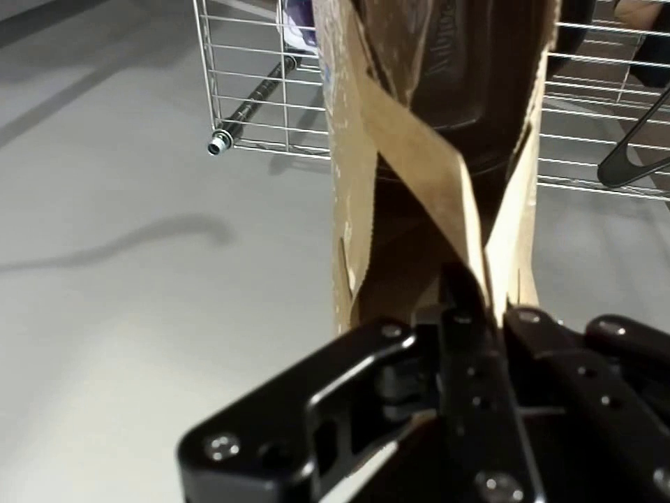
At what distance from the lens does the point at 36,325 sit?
0.563 metres

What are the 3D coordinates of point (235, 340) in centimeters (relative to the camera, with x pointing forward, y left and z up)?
(59.4, 11.2, -10.1)

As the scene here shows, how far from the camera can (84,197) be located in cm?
73.1

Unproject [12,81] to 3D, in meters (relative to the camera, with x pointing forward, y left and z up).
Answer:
(0.922, 0.545, 0.290)

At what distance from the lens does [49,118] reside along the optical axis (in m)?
0.860

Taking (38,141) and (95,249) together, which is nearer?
(95,249)

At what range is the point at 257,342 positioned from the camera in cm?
59.6

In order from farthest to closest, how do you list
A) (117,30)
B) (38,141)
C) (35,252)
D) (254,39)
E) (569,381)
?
1. (254,39)
2. (117,30)
3. (38,141)
4. (35,252)
5. (569,381)

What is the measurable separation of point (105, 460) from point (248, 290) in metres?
0.246

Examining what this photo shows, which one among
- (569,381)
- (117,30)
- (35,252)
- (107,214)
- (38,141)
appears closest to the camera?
(569,381)

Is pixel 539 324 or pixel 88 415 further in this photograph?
pixel 88 415

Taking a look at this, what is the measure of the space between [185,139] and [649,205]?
94.5 cm

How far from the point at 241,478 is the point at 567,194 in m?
1.064

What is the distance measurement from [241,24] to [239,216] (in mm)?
828

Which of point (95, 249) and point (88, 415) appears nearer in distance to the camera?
point (88, 415)

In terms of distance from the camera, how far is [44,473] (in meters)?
0.456

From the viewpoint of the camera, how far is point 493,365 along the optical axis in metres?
0.101

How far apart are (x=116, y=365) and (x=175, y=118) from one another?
1.742ft

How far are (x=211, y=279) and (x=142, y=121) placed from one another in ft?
1.318

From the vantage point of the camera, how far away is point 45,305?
1.914ft

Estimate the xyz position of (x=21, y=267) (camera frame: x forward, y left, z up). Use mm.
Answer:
(618, 356, -18)

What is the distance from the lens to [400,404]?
0.413 ft

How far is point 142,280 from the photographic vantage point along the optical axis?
63.6cm
